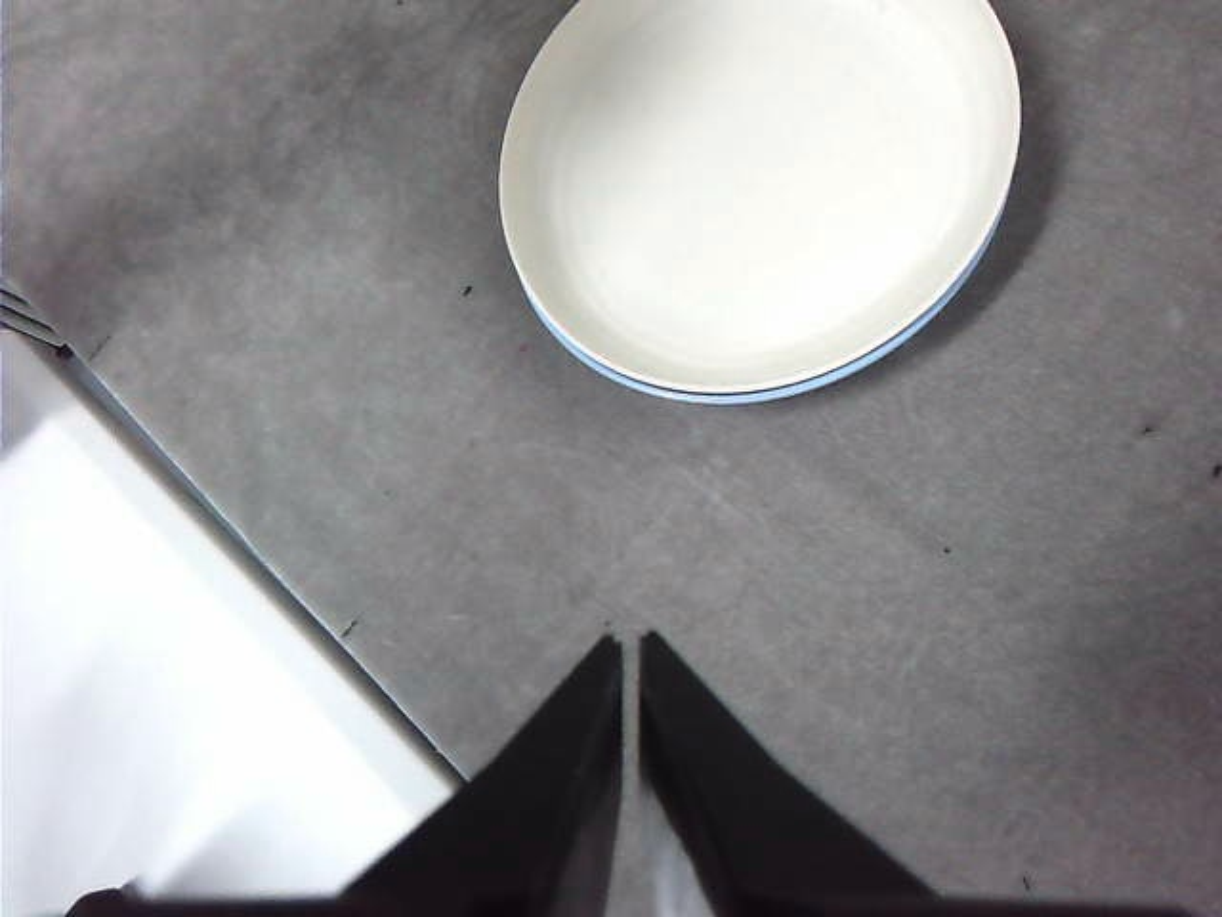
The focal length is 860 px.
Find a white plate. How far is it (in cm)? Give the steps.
Location: (753, 190)
Edge pixels: (501, 199), (1003, 199)
Span in the image = 1003 − 501 = 502 px
Actual span ≈ 19.7 cm
Distance from the camera = focal length × actual span / span in the image = 860 × 19.7 / 502 = 33.7 cm
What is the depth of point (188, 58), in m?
0.488
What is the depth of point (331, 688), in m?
0.357
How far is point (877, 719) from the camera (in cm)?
29.5
